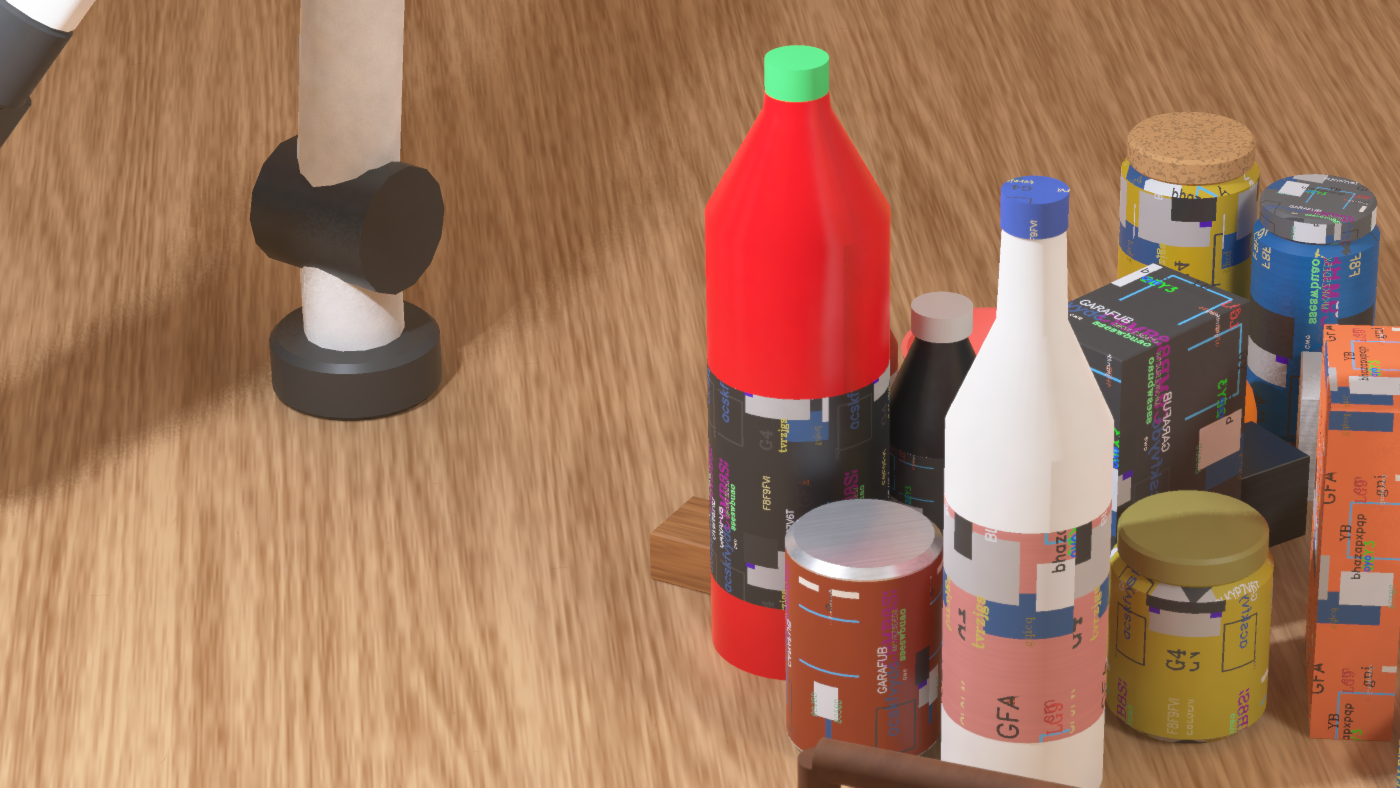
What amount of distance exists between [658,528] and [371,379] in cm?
23.5

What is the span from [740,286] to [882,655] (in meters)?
0.18

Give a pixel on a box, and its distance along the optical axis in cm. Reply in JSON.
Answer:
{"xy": [1355, 537], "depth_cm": 192.8}

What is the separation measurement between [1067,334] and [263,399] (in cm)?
61.9

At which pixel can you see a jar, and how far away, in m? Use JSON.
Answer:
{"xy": [1306, 283], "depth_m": 2.196}

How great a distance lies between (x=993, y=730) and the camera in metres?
1.91

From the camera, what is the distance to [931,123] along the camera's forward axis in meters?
2.64

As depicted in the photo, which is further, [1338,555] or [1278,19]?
[1278,19]

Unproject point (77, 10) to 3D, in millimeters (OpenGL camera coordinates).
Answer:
(-289, 178, -1935)

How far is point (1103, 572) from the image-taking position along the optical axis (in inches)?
74.35

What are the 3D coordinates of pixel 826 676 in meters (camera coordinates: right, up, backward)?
(0.059, -0.132, -1.939)

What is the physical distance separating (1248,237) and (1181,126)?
0.07 metres

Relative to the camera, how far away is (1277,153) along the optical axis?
2.59 metres

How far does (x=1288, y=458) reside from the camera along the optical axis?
6.994 feet

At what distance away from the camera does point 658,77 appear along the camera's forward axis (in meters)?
2.71

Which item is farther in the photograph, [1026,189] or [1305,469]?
[1305,469]

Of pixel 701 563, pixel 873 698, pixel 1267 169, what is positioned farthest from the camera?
pixel 1267 169

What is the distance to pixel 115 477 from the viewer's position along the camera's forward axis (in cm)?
223.3

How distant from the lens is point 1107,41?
108.31 inches
